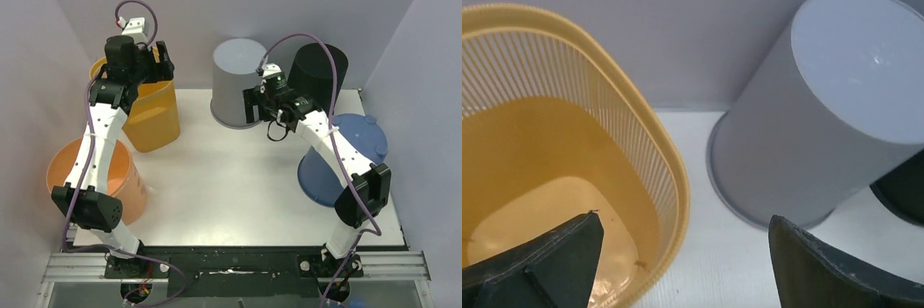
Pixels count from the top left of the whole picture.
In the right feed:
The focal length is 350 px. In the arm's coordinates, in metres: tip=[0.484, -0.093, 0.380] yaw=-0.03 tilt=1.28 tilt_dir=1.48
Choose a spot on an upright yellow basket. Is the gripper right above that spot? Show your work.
Upright yellow basket: at (633, 136)
Spot straight below the gripper: (665, 251)
Offset right in the image ~ -0.027 m
Offset up in the image ~ 0.099 m
Image right, in the arm's axes = (cos(yaw), sin(yaw)) = (cos(-0.03), sin(-0.03)) = (1.000, -0.030)
Image up, in the arm's axes = (-sin(yaw), cos(yaw)) = (0.030, 1.000)
Move = offset right * image right + offset up * image up = -0.027 * (1.000, -0.030) + 0.099 * (0.030, 1.000) = (-0.024, 0.100) m
Goal = tip + move = (0.484, -0.093) + (-0.024, 0.100) = (0.460, 0.007) m
Length of the move = sqrt((-0.024)**2 + 0.100**2) = 0.103 m
Lined up (within 0.02 m)? 0.103 >= 0.02, so no
